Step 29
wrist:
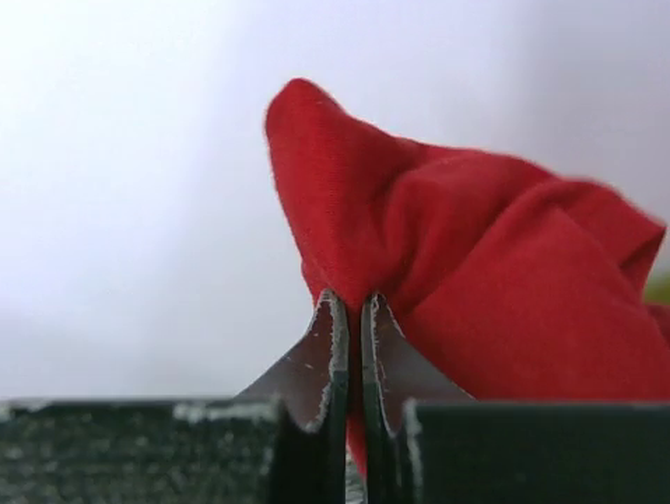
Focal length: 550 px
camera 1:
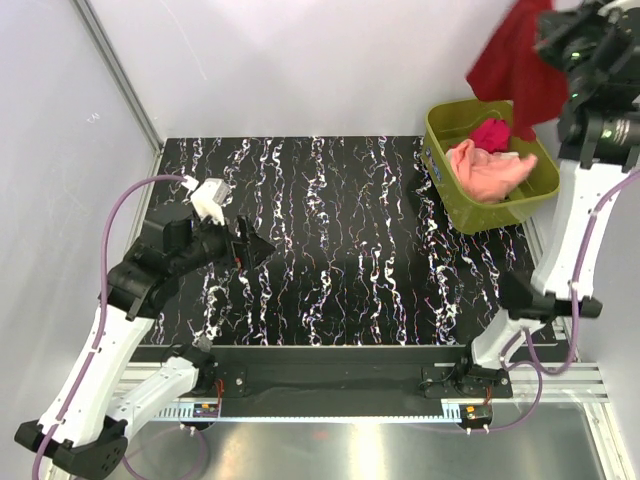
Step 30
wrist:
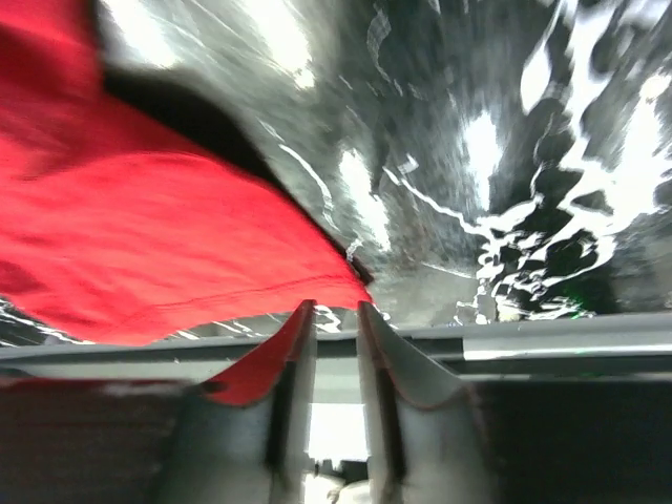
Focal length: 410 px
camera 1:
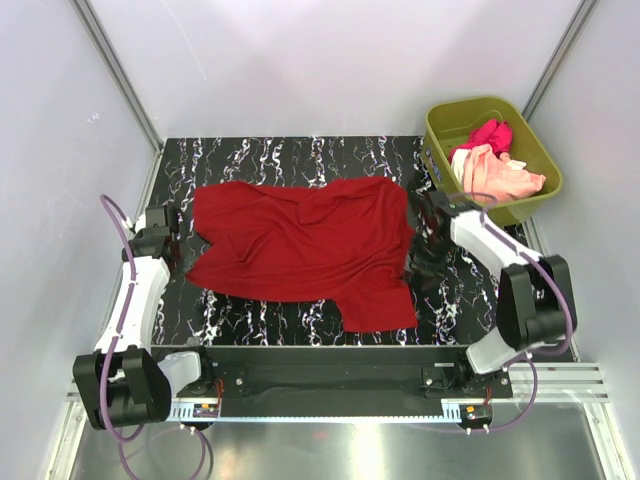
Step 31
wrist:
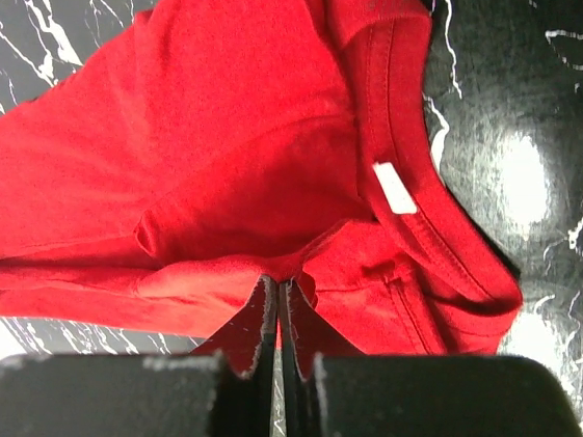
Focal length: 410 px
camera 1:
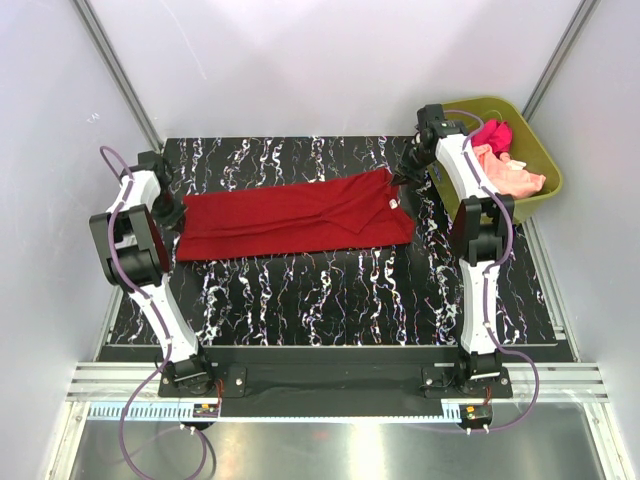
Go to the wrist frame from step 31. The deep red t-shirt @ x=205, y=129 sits 24.0 centimetres from the camera.
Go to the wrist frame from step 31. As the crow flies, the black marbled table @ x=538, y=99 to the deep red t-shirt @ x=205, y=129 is 16.8 centimetres.
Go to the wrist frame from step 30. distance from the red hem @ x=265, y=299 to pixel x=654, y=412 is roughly 18.8 centimetres
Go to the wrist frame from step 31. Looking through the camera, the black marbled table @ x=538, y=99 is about 16.4 centimetres away.
